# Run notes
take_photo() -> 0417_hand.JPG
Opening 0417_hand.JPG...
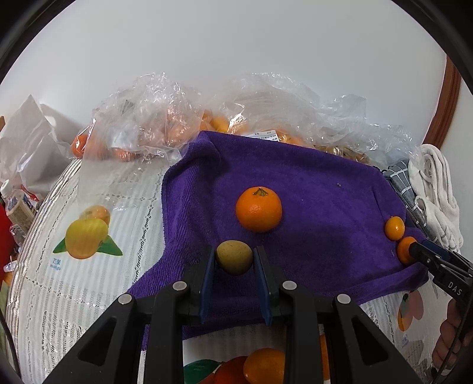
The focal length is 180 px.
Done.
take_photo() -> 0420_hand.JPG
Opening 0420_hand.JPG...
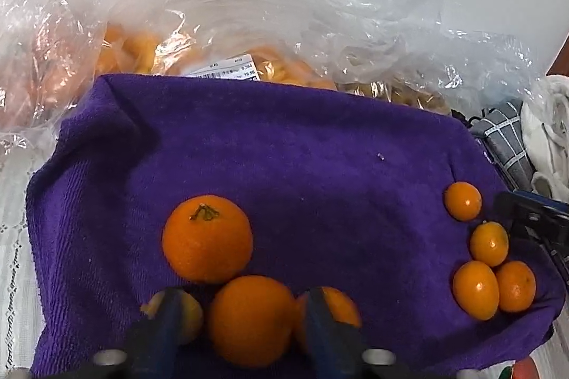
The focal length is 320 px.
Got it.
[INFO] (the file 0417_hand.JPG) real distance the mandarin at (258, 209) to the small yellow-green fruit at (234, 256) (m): 0.054
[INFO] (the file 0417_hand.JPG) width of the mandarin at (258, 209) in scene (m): 0.042
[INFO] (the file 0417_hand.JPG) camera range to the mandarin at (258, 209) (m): 0.150
